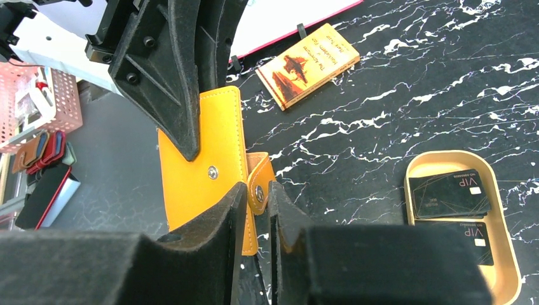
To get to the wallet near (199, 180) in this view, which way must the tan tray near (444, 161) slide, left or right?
Left
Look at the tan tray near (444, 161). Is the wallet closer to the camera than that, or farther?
Closer
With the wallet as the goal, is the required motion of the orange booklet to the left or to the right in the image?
Left
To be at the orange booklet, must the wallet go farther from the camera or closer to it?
Farther
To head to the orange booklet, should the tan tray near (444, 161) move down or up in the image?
Up
